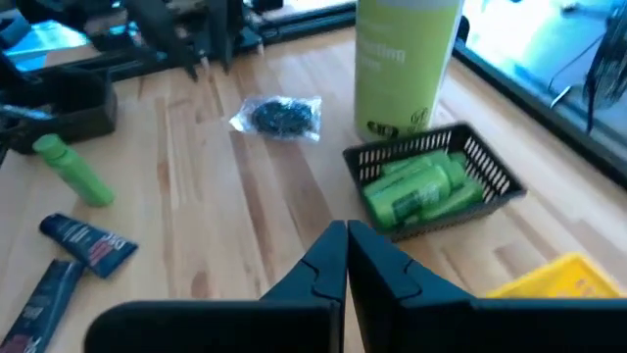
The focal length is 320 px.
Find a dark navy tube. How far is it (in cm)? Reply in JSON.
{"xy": [31, 331], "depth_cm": 28.2}
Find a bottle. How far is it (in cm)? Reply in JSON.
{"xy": [60, 156], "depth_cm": 32.6}
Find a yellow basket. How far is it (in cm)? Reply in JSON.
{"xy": [569, 278], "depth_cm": 25.1}
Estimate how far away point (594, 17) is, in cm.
231.6
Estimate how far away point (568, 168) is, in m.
0.39
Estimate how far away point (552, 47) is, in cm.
209.2
